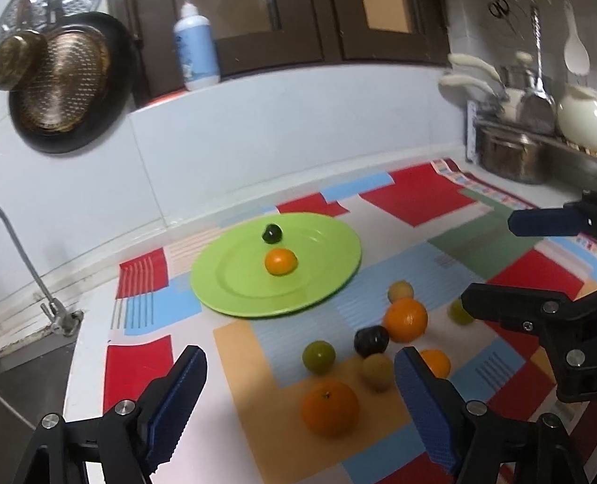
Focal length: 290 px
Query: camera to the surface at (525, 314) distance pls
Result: 8 centimetres
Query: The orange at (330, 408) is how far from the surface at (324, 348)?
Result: 6 centimetres
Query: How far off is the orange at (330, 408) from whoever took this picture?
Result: 17 centimetres
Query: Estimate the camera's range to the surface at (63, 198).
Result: 35 centimetres
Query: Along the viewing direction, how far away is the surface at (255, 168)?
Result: 48 centimetres
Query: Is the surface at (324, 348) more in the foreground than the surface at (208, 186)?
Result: yes
